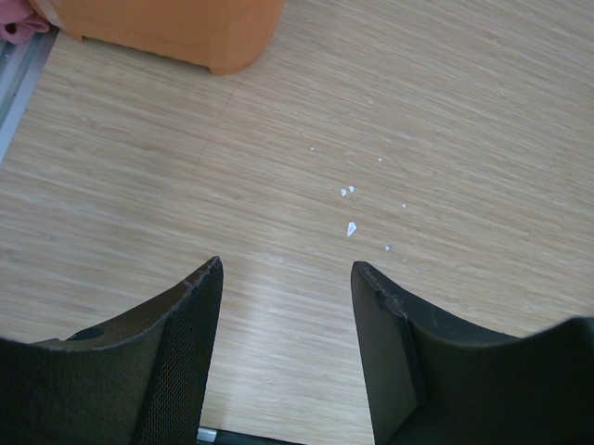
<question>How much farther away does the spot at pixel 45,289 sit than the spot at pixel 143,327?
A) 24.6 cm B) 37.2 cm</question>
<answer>A</answer>
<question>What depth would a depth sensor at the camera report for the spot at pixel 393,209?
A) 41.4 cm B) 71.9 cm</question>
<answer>A</answer>
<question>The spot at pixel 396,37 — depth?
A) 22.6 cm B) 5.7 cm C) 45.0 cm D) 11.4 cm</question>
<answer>C</answer>
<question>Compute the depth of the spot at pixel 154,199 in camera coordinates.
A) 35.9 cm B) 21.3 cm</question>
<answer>A</answer>
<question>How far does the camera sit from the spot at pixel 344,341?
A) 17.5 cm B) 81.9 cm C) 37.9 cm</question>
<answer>C</answer>
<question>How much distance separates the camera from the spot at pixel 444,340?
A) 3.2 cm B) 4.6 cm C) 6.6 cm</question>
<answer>C</answer>
